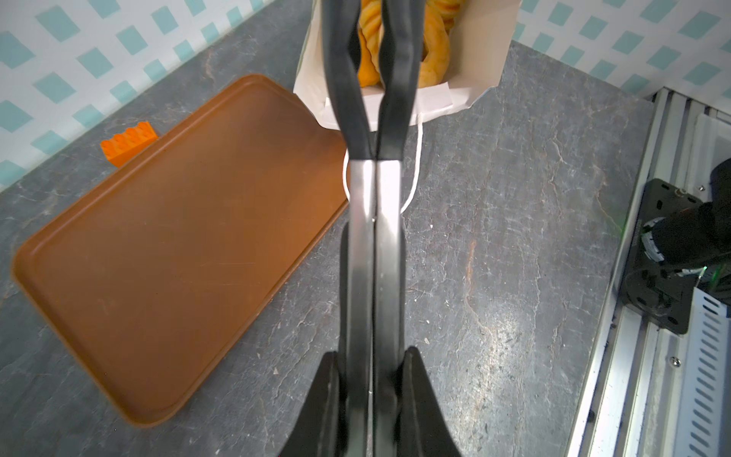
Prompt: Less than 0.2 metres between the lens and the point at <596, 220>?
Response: no

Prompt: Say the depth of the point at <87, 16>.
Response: 0.348 metres

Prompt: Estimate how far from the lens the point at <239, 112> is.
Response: 0.392 metres

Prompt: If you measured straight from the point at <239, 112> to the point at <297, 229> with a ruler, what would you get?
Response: 0.209 metres

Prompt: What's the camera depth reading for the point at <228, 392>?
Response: 0.259 metres

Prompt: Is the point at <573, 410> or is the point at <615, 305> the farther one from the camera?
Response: the point at <615, 305>

